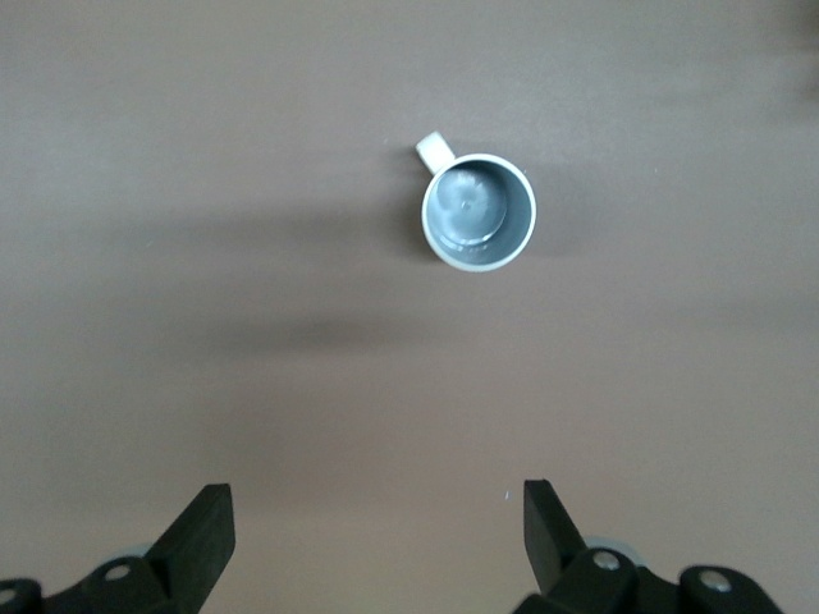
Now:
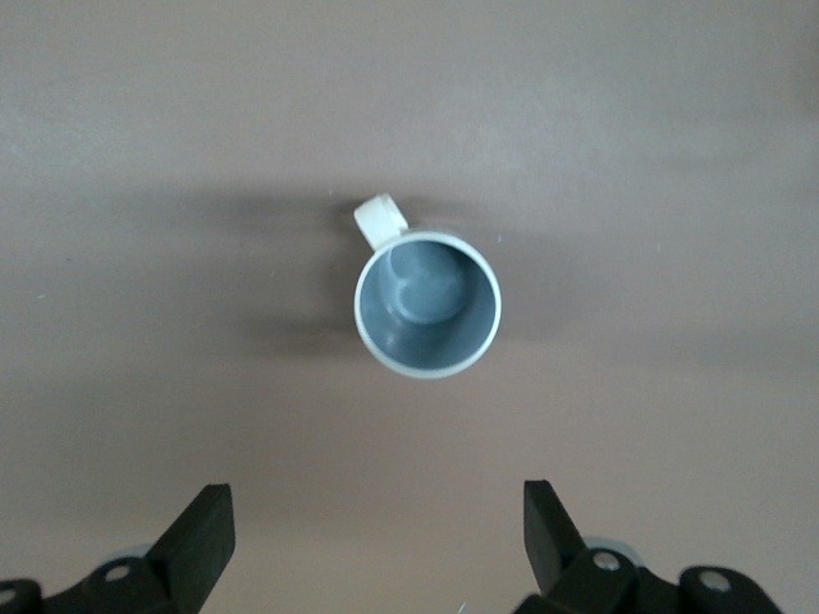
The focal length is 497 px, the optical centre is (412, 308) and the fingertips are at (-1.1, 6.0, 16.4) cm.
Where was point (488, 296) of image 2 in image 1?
[524, 207]
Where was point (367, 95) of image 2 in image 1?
[413, 59]
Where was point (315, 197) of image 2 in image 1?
[372, 146]
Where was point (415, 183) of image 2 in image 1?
[455, 129]
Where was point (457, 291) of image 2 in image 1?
[496, 210]
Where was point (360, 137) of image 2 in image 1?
[408, 94]
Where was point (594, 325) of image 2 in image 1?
[607, 240]
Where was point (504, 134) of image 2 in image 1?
[525, 84]
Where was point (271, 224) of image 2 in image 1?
[337, 170]
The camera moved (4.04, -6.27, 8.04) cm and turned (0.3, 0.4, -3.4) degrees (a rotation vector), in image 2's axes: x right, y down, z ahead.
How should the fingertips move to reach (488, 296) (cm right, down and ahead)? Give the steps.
Same point in image 1: (524, 207)
Lens distortion: small
Corrected for the turn = (524, 207) rotated by (-0.3, -0.4, 3.4) degrees = (526, 217)
Disparity in y = 217 − 296 = -79 px
Pixels from centre = 217 − 308 = -91 px
Depth = (focal length × move down − pixels from centre × move ahead) ÷ disparity = (497 × (-6.27) − (-91) × 8.04) ÷ (-79) = (-3116.19 − (-731.64)) ÷ (-79) = -2384.55 ÷ (-79) = 30.2 cm
Right of the camera = (x − centre x) × depth ÷ focal length = (488 − 412) × 30.2 ÷ 497 = 4.6 cm
Down from the camera = (y − centre y) × depth ÷ focal length = (296 − 308) × 30.2 ÷ 497 = -0.7 cm
Offset = (right, down, depth) − fingertips = (4.6, -0.7, 30.2) − (-1.1, 6.0, 16.4) = (5.7, -6.7, 13.8) cm
Would the fingertips close on that exact spot? no
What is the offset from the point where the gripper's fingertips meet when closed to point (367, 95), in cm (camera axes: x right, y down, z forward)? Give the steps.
Same point in image 1: (413, 59)
Lens distortion: small
Corrected for the turn = (413, 59) rotated by (-0.3, -0.4, 3.4) degrees = (424, 63)
Disparity in x = 424 − 367 = 57 px
Pixels from centre = 424 − 412 = 12 px
Depth = (focal length × move right − pixels from centre × move ahead) ÷ disparity = (497 × 4.04 − 12 × 8.04) ÷ 57 = (2007.88 − 96.48) ÷ 57 = 1911.4 ÷ 57 = 33.5 cm
Right of the camera = (x − centre x) × depth ÷ focal length = (367 − 412) × 33.5 ÷ 497 = -3.0 cm
Down from the camera = (y − centre y) × depth ÷ focal length = (95 − 308) × 33.5 ÷ 497 = -14.4 cm
Offset = (right, down, depth) − fingertips = (-3.0, -14.4, 33.5) − (-1.1, 6.0, 16.4) = (-1.9, -20.4, 17.1) cm
Would the fingertips close on that exact spot? no
